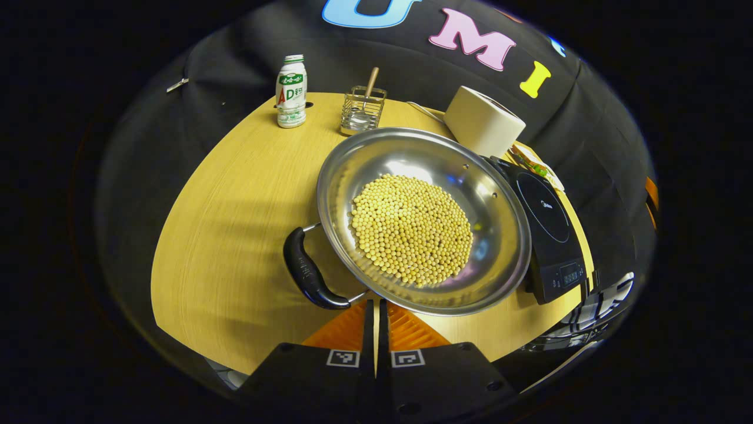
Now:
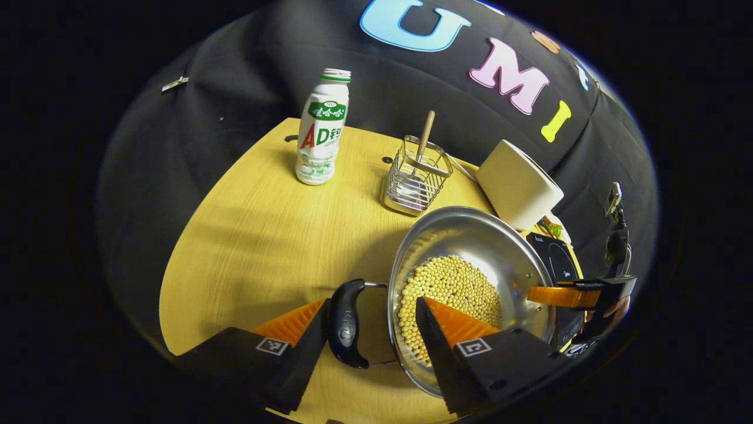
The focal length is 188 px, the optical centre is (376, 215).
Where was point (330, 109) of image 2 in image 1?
[292, 78]
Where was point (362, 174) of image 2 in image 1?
[328, 118]
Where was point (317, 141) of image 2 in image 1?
[287, 98]
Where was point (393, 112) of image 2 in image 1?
[364, 77]
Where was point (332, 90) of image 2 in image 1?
[292, 67]
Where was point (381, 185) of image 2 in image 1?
[339, 121]
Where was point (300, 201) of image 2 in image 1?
[279, 139]
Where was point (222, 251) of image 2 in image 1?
[224, 169]
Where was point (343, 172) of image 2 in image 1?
[314, 117]
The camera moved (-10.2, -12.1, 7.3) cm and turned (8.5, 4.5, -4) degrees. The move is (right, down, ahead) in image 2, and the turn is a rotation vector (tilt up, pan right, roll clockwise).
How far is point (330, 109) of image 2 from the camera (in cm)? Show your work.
In image 1: (292, 78)
Lens distortion: too large to triangulate
Estimated depth ~ 19.1 cm
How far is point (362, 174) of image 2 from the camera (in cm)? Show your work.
In image 1: (328, 118)
Lens distortion: too large to triangulate
Estimated depth ~ 33.5 cm
